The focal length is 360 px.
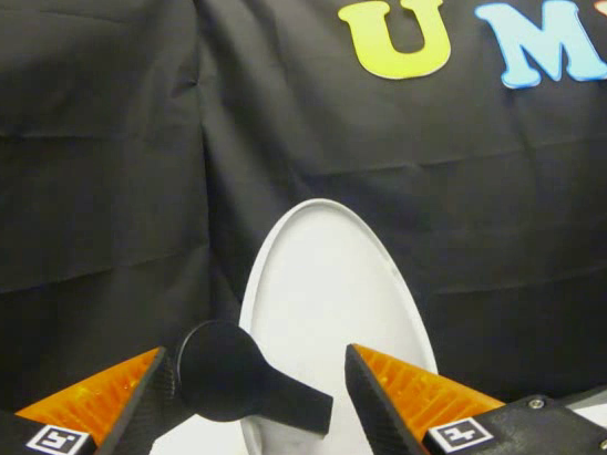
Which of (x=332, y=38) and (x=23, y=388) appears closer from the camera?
(x=23, y=388)

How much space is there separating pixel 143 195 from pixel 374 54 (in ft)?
2.38

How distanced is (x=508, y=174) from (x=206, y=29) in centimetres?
99.3

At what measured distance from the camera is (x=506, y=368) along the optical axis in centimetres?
86.9

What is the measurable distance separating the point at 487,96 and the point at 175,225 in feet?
2.93

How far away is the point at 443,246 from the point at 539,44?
678 millimetres

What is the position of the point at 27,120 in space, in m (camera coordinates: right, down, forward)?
(-0.572, -0.248, 0.564)

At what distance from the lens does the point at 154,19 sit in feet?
2.65

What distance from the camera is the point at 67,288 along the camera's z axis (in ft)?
2.18

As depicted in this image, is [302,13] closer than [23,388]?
No

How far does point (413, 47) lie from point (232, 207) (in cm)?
70.5

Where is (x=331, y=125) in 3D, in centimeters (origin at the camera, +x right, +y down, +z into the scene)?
(7.7, -29.8, 89.8)

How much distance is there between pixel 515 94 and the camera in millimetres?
744

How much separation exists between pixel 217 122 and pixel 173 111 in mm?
137

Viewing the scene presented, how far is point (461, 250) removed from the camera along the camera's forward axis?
86.0 centimetres

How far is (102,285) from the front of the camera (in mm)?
739

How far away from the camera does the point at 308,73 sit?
2.911 ft

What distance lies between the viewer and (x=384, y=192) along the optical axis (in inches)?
35.08

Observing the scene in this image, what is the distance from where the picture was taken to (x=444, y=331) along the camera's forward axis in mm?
909

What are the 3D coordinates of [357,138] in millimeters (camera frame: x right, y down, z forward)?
(139, -254, 887)

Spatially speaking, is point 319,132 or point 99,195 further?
point 319,132
